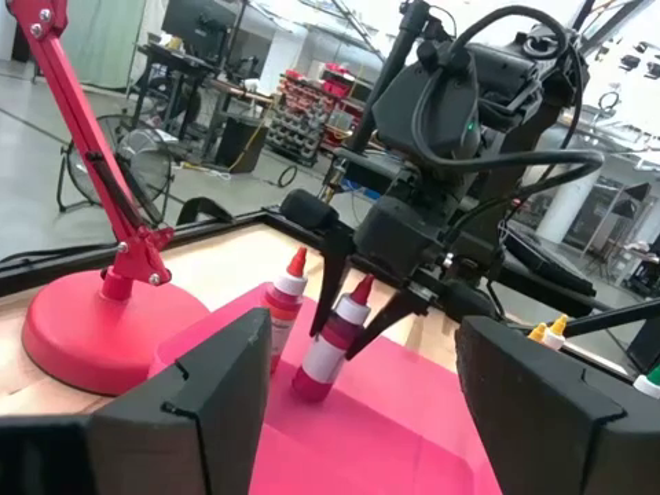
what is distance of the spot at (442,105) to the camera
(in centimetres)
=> Approximately 28.1 cm.
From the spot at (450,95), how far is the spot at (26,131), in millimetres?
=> Somewhere around 3753 mm.
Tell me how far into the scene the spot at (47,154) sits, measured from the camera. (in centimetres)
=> Approximately 292.6 cm.
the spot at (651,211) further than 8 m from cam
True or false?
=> False.
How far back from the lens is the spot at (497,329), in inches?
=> The depth is 3.6 in.
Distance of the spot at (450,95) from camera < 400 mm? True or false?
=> True.
